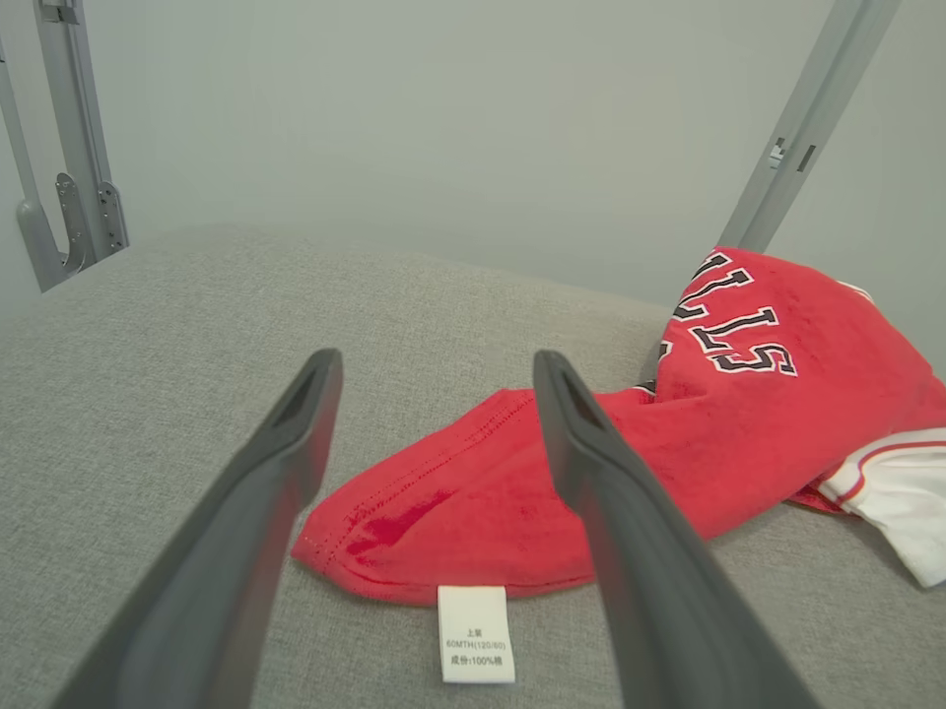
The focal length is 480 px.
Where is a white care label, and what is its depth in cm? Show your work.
Pixel: (475, 633)
Edges: (439, 637), (508, 633)
Apparent size = sqrt((508 - 439)**2 + (637 - 633)**2) = 69 px
Real size ~ 2.5 cm
Distance from the camera = focal length * real size / apparent size = 480 * 2.5 / 69 = 17.4 cm
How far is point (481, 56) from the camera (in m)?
0.615
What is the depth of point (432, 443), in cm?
24.1
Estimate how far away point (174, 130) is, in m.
0.731
